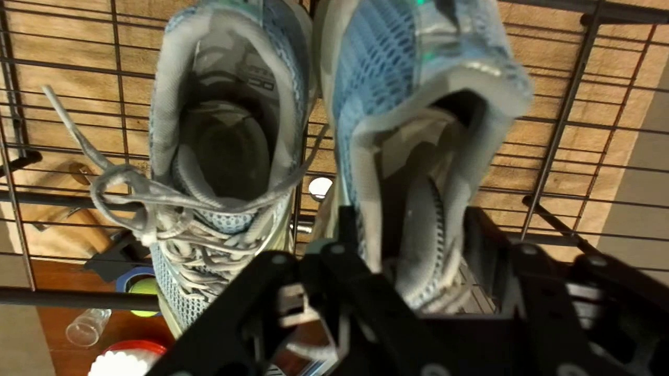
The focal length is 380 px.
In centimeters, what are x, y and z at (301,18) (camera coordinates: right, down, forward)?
(-1.9, -9.2, 20.5)

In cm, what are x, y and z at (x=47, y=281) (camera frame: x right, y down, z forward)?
(-50.2, 16.0, 66.4)

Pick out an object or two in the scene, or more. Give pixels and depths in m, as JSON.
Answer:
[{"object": "look-alike shoe", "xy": [196, 285], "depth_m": 0.233}]

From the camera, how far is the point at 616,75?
0.564 metres

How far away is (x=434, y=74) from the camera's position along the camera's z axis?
11.9 centimetres

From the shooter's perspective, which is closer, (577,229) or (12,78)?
(12,78)

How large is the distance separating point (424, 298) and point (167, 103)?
146mm

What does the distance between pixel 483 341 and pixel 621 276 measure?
0.053 meters

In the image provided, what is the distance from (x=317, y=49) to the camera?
0.666 ft

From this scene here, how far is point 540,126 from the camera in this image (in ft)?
1.936

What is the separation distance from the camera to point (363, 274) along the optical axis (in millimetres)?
104

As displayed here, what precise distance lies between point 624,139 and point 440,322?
675mm

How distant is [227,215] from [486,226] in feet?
0.357

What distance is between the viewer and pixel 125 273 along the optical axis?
0.630m

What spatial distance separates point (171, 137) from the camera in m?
0.185

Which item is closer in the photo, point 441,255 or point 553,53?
point 441,255

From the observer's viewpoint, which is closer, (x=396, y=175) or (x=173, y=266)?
(x=396, y=175)

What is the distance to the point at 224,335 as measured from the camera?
87 mm
